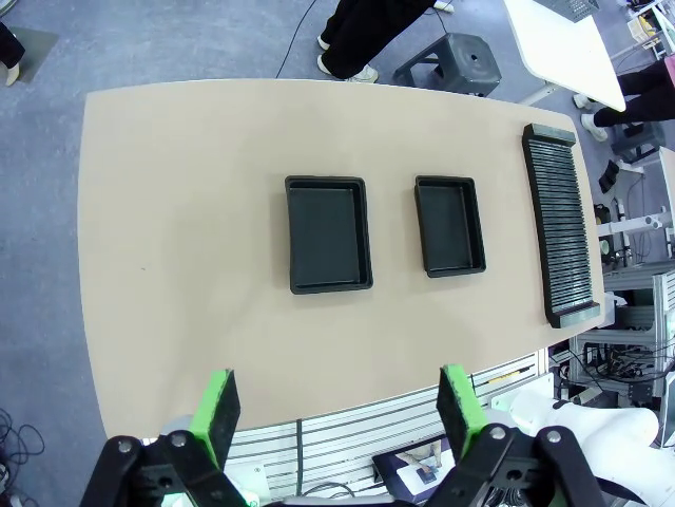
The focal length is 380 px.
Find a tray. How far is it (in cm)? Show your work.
Pixel: (327, 206)
Opposite edges: (290, 235), (367, 232)
Size in pixels = √((367 − 290)² + (235 − 232)²) = 77 px
Actual size ≈ 13.0 cm
Depth = focal length × actual size / size in pixels = 380 × 13.0 / 77 = 64.2 cm
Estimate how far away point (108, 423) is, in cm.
49.9
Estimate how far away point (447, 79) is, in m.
1.439
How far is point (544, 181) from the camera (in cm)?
80.2
